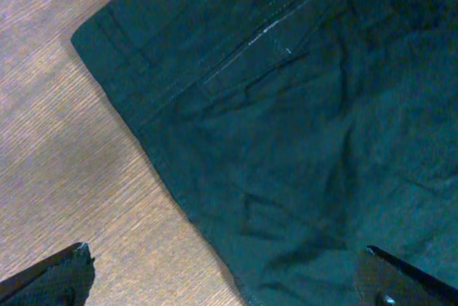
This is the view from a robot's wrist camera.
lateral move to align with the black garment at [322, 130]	81 mm right.
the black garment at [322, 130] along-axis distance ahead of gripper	151 mm.
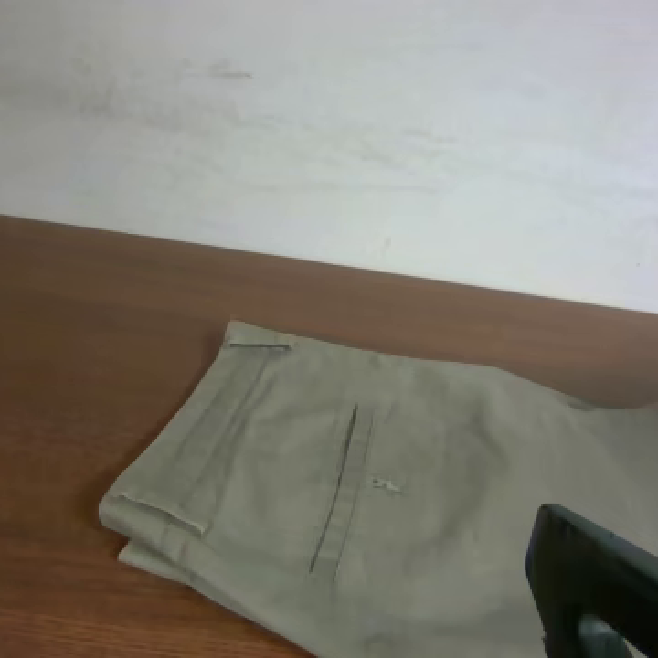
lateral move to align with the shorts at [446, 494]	120 mm right.
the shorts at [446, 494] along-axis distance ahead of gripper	208 mm.
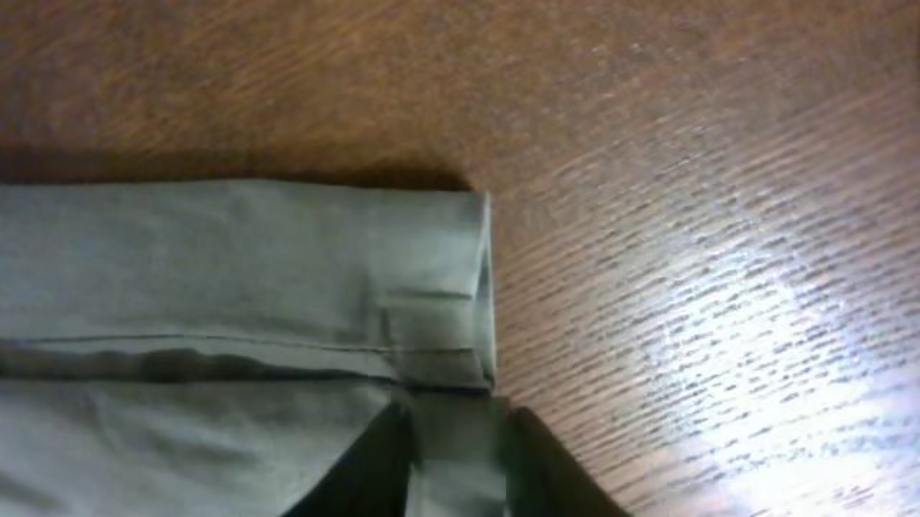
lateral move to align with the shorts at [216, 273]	49 mm left.
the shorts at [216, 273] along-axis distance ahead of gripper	13 mm.
